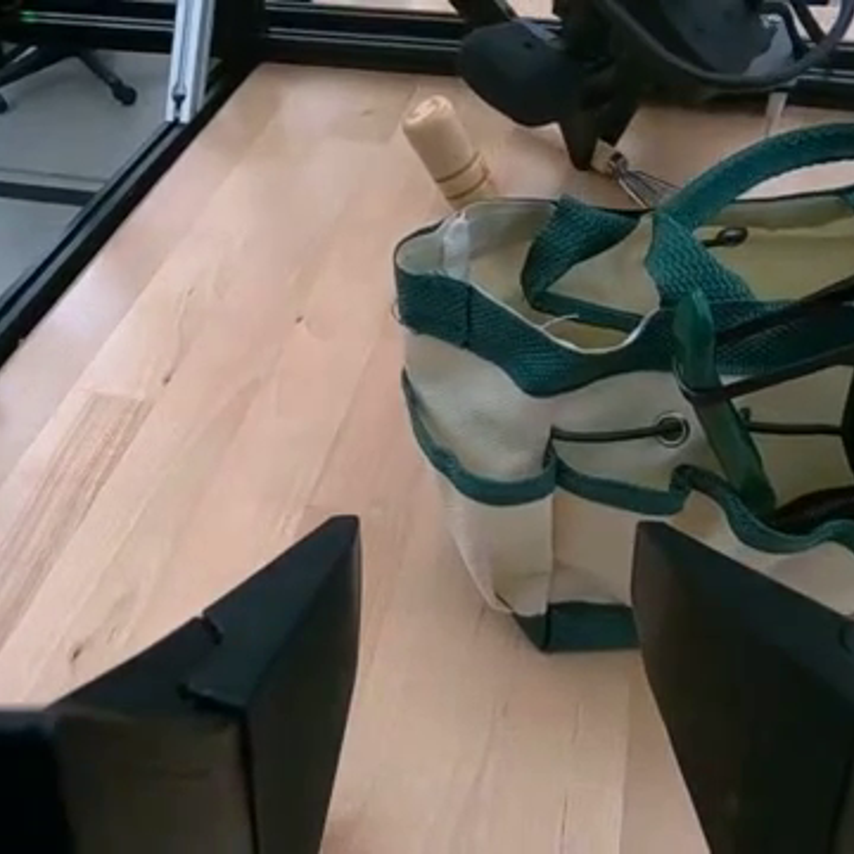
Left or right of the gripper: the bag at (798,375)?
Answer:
The answer is right.
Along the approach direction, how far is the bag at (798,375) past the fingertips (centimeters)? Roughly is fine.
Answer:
8 cm from the fingertips.
